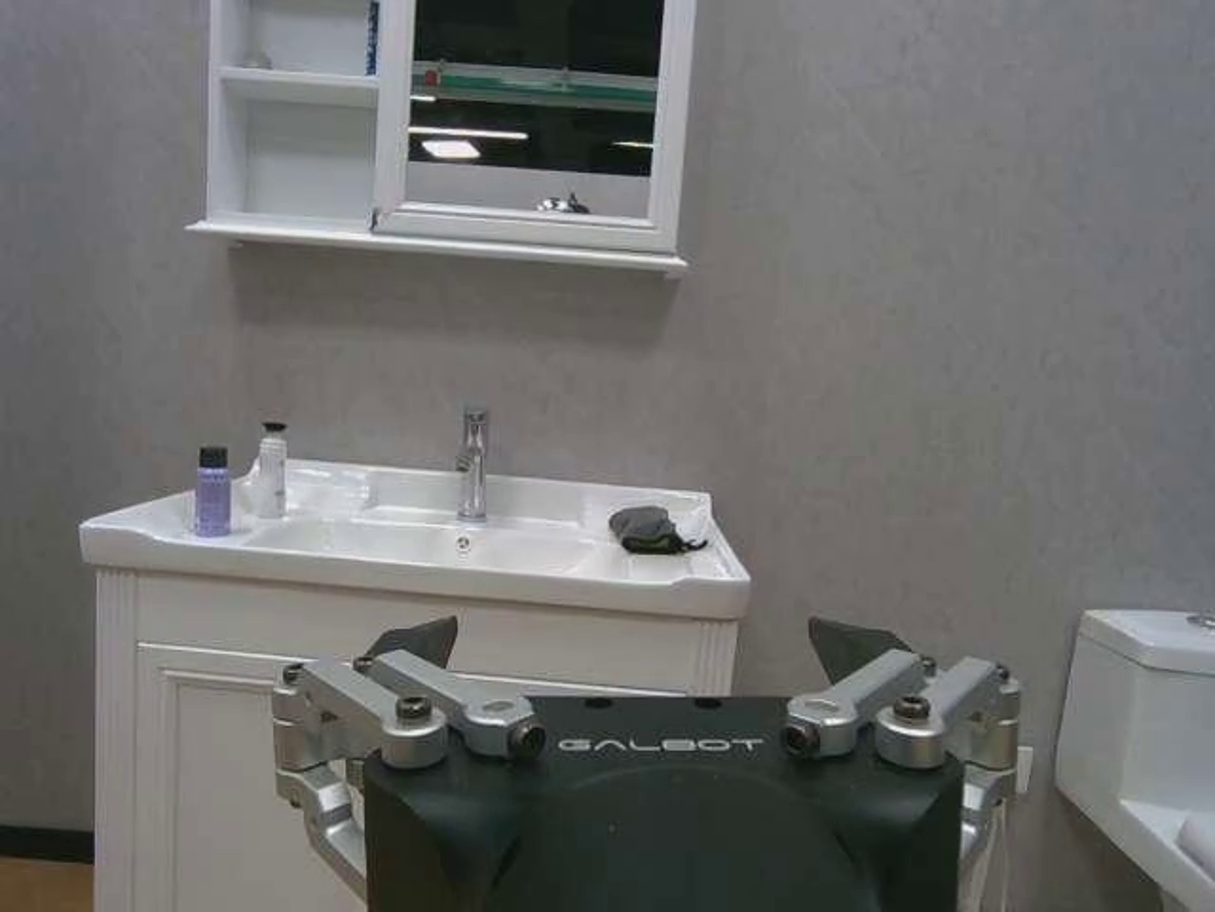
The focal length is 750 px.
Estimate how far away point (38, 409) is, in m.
1.30
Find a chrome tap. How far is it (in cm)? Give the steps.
Position in the image: (469, 464)
Endpoints: (469, 521), (474, 407)
Span in the image = √((474 - 469)² + (521 - 407)²) = 114 px
Real span ≈ 19.0 cm
Depth = focal length · real span / span in the image = 750 · 19.0 / 114 = 125.0 cm
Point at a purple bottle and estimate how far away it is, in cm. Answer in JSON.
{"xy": [213, 493], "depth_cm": 98.6}
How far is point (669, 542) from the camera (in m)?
1.09
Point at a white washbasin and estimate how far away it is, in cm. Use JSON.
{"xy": [365, 527], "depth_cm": 116.6}
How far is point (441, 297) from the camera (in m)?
1.25
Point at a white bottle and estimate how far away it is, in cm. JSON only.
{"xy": [272, 455], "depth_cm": 112.0}
